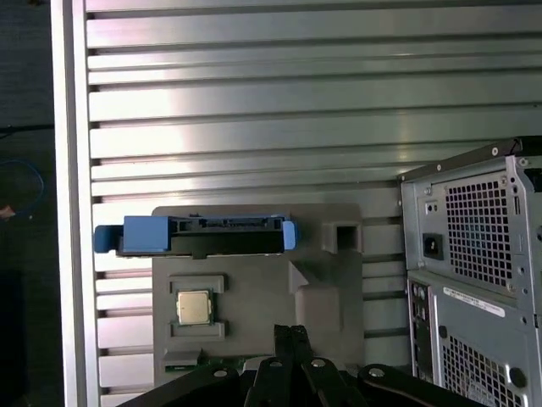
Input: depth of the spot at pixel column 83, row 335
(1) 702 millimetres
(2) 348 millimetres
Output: (2) 348 millimetres
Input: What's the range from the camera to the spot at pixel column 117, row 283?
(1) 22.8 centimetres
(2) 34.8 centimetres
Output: (2) 34.8 centimetres
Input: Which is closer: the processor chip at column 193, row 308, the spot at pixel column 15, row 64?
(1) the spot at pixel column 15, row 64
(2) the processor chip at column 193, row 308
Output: (2) the processor chip at column 193, row 308
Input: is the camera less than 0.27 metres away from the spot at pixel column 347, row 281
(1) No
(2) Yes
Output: (1) No
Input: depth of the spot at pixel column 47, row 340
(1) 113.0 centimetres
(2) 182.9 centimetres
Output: (1) 113.0 centimetres
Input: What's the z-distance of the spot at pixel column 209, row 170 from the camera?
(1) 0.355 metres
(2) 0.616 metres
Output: (1) 0.355 metres
